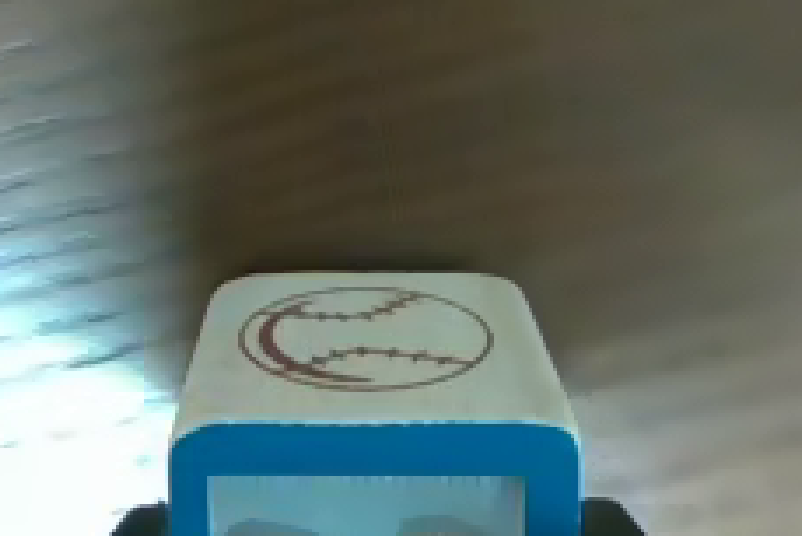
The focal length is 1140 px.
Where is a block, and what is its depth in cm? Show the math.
Position in the image: (372, 467)
Edges: (173, 520), (576, 520)
Size in pixels = 576 - 173 = 403 px
Actual size ≈ 2.8 cm
Depth = focal length × actual size / size in pixels = 1140 × 2.8 / 403 = 7.9 cm
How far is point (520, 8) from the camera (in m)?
0.105
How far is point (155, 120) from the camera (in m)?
0.107
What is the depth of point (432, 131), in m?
0.107
